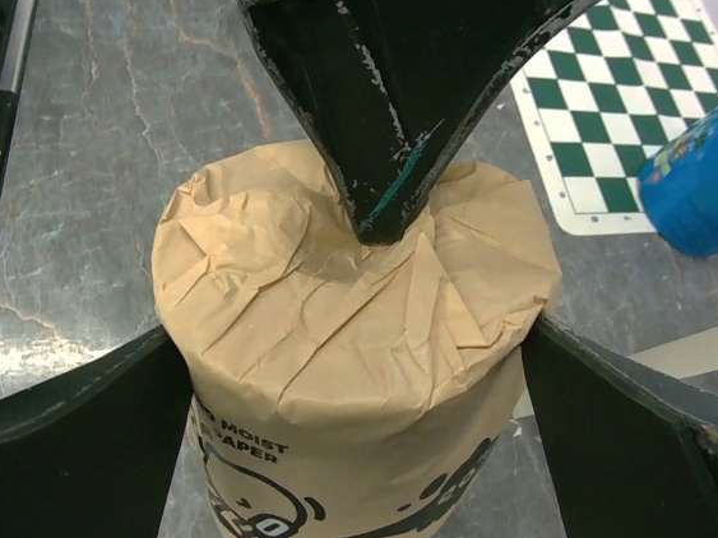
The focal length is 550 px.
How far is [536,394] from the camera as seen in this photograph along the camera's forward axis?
0.451 ft

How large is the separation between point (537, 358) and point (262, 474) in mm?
74

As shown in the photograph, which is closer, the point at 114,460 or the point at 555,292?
the point at 114,460

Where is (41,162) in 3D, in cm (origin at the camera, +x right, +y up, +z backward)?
(-20.3, 6.8, -35.2)

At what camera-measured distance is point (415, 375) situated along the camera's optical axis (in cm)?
11.8

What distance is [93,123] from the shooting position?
0.373 metres

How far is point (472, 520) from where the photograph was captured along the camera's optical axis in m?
0.343

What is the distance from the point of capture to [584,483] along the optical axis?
0.355 ft

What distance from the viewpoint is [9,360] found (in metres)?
0.304

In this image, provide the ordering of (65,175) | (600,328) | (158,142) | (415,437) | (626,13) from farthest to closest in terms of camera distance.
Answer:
(626,13)
(600,328)
(158,142)
(65,175)
(415,437)

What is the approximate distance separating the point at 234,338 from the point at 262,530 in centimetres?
7.1

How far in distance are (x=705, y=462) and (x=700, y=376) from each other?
441mm

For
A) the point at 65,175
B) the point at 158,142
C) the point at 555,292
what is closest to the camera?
the point at 555,292

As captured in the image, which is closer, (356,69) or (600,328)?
(356,69)

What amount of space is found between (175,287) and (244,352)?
24mm

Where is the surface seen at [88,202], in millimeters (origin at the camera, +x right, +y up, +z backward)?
(-172, 43, -351)

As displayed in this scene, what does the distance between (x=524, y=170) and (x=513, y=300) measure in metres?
0.365

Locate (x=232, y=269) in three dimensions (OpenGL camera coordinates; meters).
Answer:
(-0.030, 0.000, -0.131)

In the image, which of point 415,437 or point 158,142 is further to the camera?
point 158,142

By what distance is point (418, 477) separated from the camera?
0.138 m

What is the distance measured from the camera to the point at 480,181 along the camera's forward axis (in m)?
0.163

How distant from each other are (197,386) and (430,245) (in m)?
0.066

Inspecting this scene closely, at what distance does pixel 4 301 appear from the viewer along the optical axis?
0.315 meters
